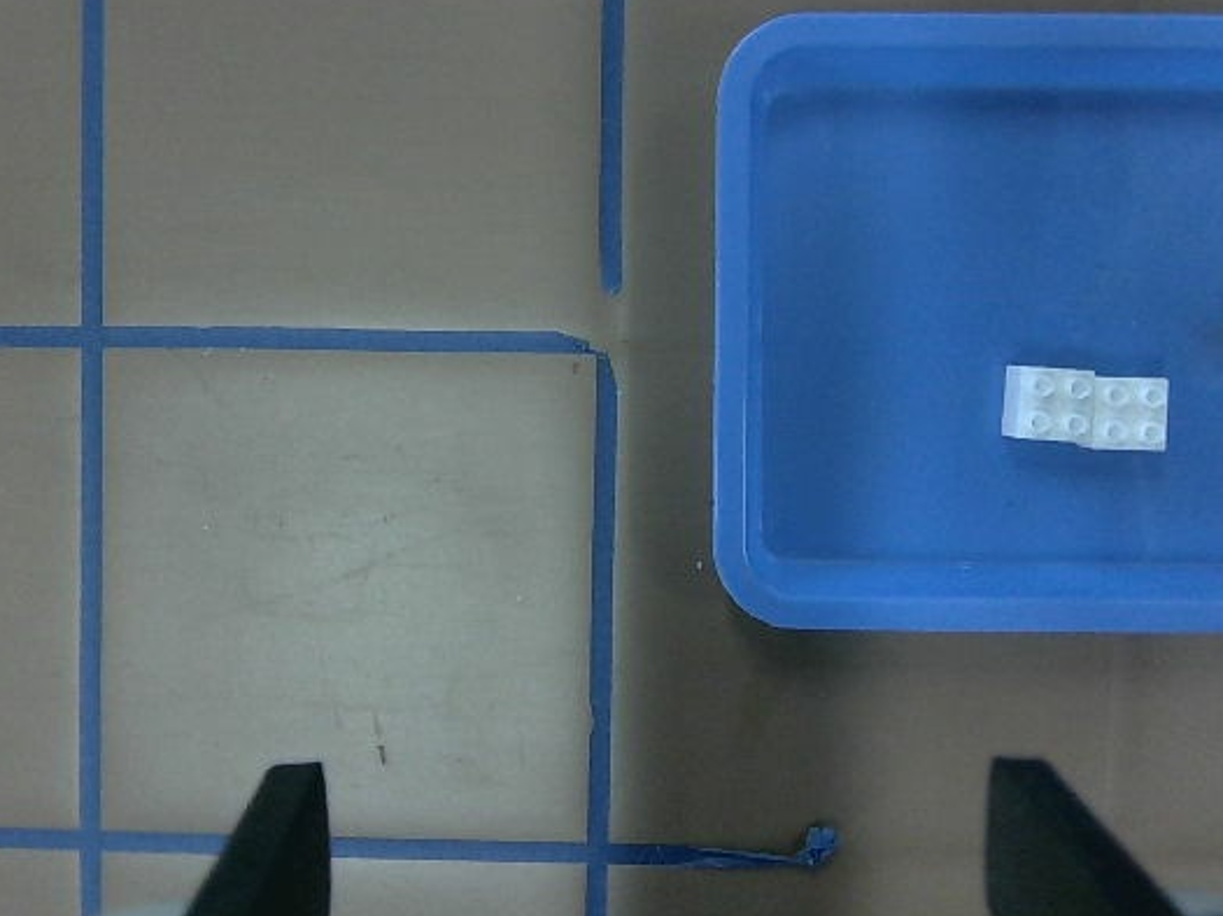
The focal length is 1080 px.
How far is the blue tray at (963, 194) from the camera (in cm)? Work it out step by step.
True span ≈ 26.4 cm
Edge pixels: (1016, 627), (1019, 16)
Span in pixels = sqrt((1019 - 1016)^2 + (627 - 16)^2) = 611 px
Depth = focal length * true span / span in pixels = 1080 * 26.4 / 611 = 46.7 cm
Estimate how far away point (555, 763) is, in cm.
51.3
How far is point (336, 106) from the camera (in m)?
0.505
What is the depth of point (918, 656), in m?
0.507
